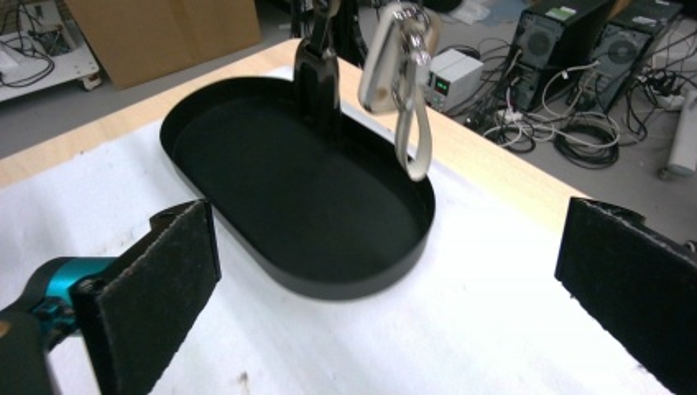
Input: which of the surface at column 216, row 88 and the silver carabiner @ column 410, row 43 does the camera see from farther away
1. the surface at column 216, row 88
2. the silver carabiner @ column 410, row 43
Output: 1
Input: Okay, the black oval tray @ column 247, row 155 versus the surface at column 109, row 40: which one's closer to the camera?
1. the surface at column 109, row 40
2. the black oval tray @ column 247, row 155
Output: 2
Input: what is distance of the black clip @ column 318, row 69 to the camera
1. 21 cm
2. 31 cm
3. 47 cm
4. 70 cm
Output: 2
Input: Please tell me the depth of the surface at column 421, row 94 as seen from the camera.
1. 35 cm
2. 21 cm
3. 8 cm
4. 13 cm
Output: 2
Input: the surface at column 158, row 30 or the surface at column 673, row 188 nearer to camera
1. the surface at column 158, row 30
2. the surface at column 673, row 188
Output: 2
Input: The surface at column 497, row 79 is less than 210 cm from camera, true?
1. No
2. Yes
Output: 2
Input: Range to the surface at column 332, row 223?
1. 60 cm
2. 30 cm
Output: 2
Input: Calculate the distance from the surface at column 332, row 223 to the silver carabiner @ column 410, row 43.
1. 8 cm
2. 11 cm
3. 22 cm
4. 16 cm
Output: 4
